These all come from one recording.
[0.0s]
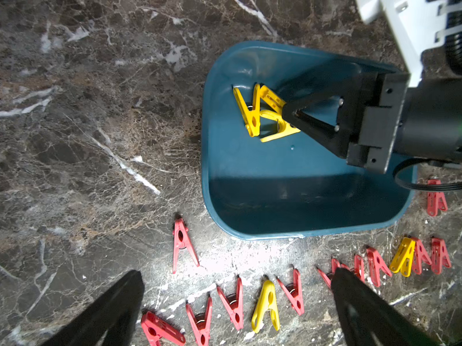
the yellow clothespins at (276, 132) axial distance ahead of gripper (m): 0.173
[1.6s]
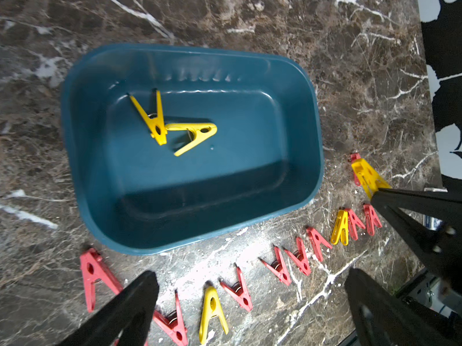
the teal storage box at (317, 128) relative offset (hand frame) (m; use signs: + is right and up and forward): 0.084, 0.020, 0.173
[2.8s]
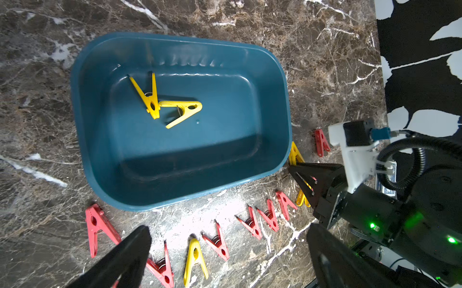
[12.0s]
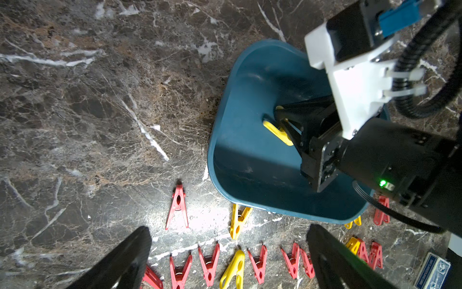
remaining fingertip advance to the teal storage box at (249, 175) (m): 0.131
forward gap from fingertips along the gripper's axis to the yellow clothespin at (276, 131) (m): 0.152
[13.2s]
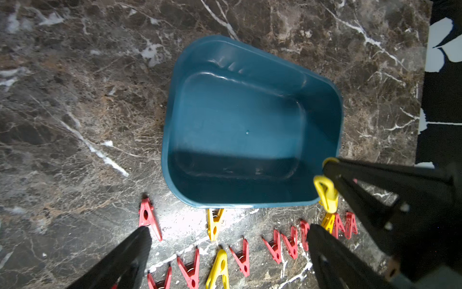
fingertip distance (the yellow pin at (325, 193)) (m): 0.134
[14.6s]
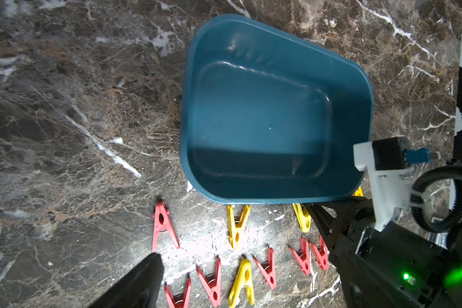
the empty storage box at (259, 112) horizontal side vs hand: right
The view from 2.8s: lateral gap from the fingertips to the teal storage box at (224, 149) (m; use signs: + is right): -0.003
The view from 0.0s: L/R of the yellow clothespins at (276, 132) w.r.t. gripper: right
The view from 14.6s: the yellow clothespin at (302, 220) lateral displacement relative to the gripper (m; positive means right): 0.084
